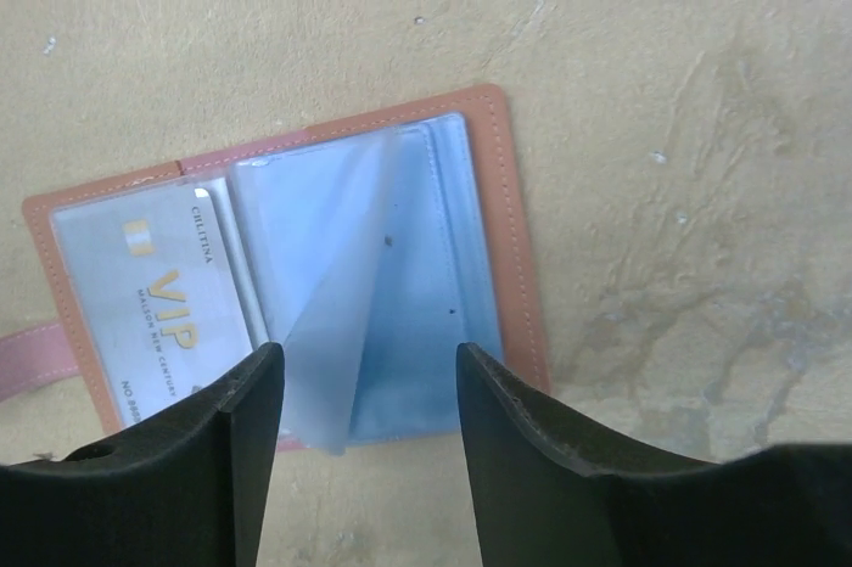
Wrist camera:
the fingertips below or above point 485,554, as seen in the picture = above
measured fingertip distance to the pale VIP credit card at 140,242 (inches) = 3.5
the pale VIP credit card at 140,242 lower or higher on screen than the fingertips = higher
